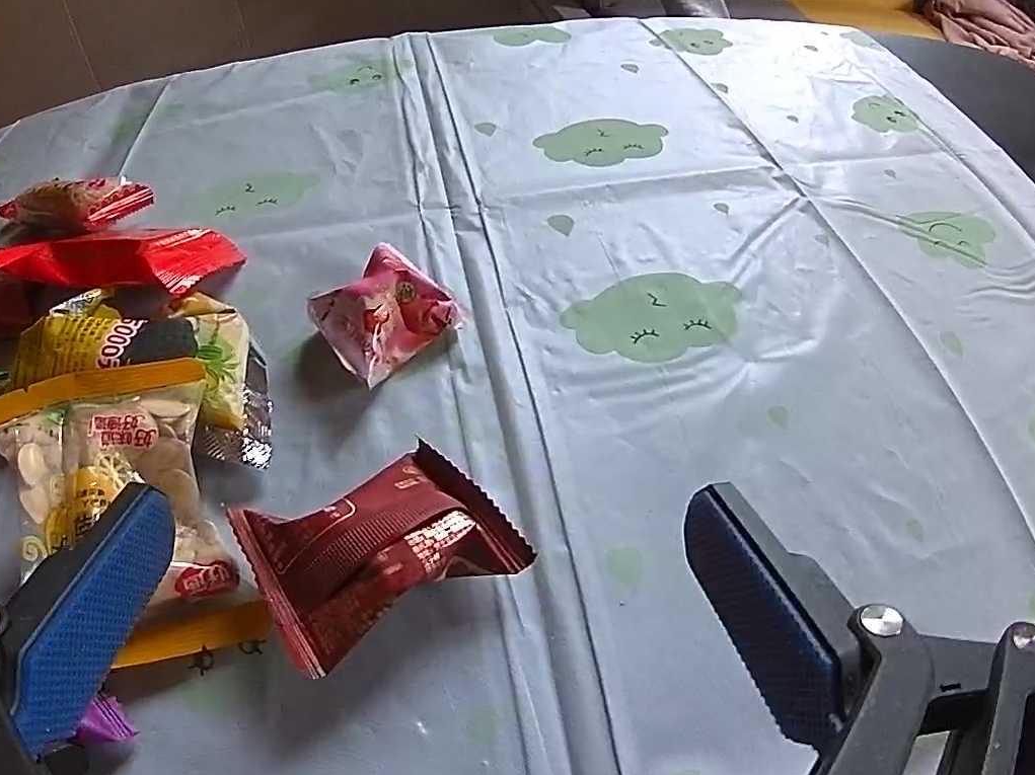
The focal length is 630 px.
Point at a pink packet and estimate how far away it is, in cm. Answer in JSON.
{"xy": [381, 319], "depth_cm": 20.6}
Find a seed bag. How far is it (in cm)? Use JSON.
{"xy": [106, 464], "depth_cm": 15.6}
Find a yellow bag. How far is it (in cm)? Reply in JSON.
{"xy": [118, 343], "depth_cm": 19.3}
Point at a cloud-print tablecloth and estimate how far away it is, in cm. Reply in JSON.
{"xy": [645, 201], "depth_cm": 26.9}
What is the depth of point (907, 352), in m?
0.190
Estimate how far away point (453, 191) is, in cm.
28.7
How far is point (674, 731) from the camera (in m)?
0.119
